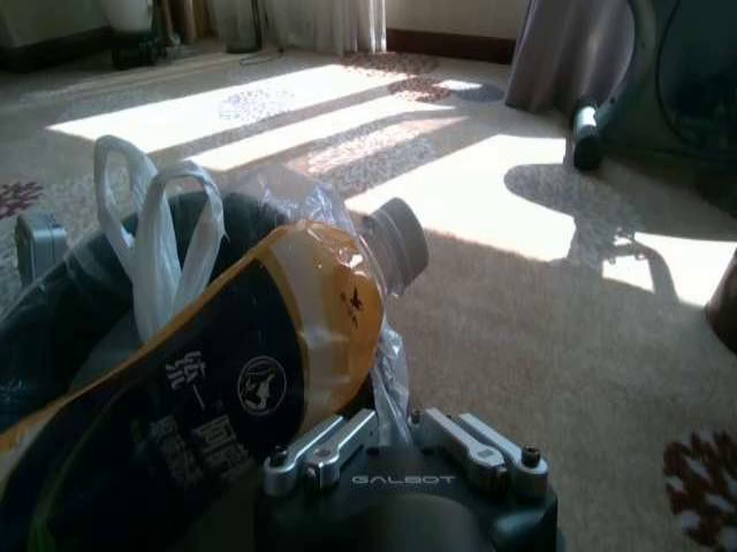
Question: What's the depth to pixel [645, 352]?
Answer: 0.701m

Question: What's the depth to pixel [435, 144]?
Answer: 1.337m

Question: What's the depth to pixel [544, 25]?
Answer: 1.456m

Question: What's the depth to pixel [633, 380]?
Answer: 0.660m

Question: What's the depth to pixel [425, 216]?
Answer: 1.021m

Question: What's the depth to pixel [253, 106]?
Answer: 1.631m

